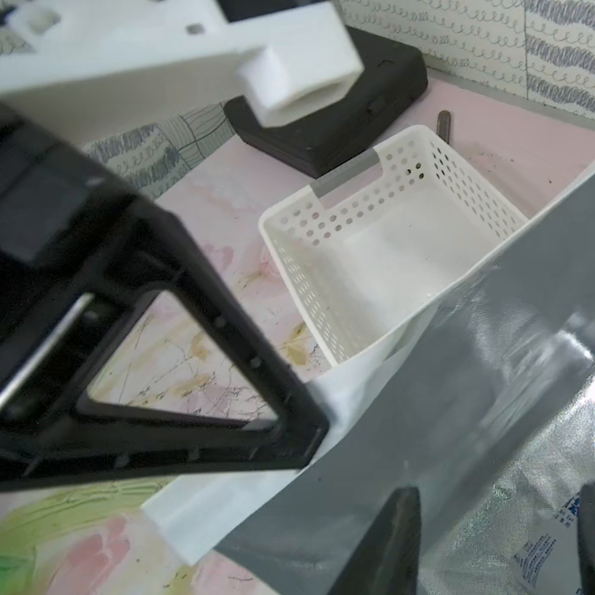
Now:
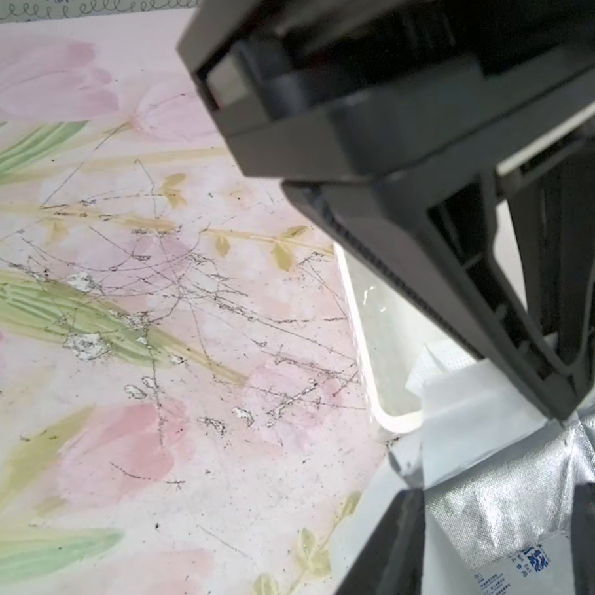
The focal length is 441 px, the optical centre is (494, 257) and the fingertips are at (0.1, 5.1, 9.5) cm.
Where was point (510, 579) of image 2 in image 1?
[555, 535]
